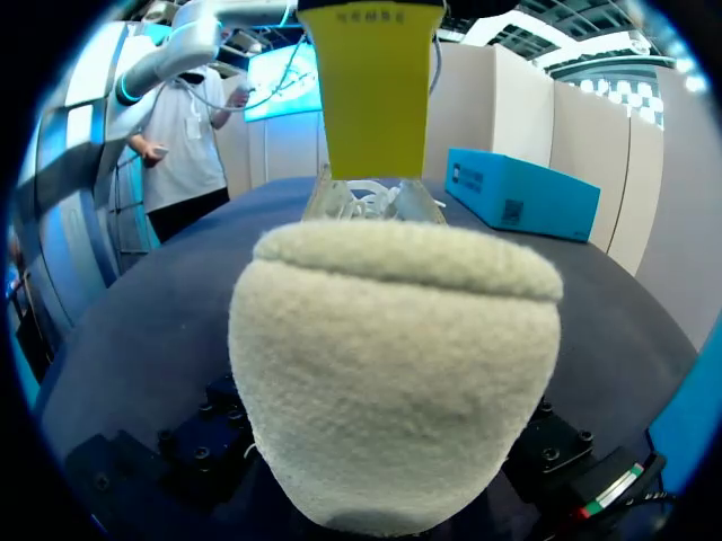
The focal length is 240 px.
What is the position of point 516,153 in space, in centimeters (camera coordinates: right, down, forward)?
(108.1, -96.1, 143.4)

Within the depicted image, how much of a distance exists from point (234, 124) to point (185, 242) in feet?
6.34

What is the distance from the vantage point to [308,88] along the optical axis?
50.83 inches

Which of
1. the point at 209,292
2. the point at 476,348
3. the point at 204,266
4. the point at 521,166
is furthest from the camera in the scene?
the point at 521,166

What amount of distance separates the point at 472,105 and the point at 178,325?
193.8 centimetres

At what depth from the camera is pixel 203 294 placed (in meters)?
0.20

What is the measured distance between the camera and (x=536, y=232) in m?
0.40

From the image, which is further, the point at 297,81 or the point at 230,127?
the point at 230,127

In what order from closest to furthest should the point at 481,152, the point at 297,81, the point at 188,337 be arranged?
the point at 188,337 → the point at 481,152 → the point at 297,81

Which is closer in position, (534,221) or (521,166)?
(521,166)

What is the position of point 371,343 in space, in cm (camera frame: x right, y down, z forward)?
(-0.1, 1.1, 3.8)

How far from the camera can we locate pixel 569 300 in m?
0.21

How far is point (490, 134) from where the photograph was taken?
4.381 ft

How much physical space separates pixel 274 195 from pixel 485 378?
67.5 centimetres

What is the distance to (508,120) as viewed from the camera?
4.150 ft

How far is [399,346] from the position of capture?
3.7 cm

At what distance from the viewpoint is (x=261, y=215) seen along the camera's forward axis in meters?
0.43

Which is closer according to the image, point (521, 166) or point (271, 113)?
point (521, 166)

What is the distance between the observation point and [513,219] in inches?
15.24

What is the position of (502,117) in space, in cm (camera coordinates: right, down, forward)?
(90.3, -114.8, 124.6)

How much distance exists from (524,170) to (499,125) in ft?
4.70

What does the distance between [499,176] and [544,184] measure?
0.10 m

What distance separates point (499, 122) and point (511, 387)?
186.7 centimetres
